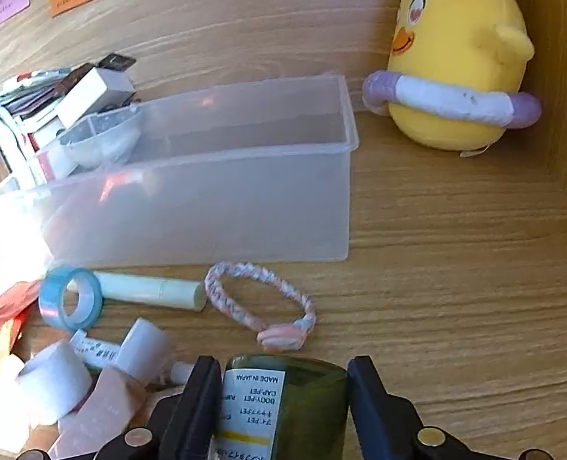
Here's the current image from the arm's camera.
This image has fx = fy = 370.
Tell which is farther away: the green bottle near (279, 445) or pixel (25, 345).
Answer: pixel (25, 345)
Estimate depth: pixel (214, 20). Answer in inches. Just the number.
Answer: 14.8
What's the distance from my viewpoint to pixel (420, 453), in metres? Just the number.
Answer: 0.064
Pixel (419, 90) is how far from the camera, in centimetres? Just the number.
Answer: 24.6
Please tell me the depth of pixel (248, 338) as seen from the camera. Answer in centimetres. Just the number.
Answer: 17.8
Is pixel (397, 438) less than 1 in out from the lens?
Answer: no
